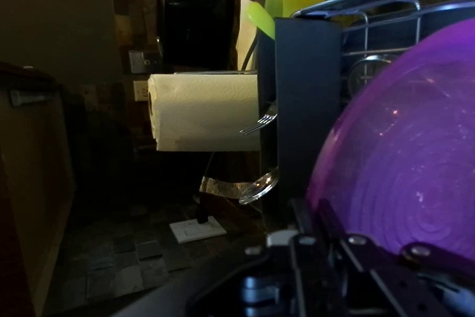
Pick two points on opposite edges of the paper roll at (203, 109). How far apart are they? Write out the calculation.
True span ≈ 13.5 cm
Endpoints: (203, 73), (204, 150)
Span in pixels = sqrt((204 - 203)^2 + (150 - 73)^2) = 77 px
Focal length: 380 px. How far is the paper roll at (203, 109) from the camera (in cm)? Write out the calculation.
Depth = focal length * true span / span in pixels = 380 * 13.5 / 77 = 66.6 cm
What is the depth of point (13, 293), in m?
0.56
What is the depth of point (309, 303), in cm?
8.9
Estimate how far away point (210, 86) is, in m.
0.66
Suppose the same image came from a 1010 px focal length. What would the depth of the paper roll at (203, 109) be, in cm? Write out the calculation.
Depth = focal length * true span / span in pixels = 1010 * 13.5 / 77 = 177.1 cm
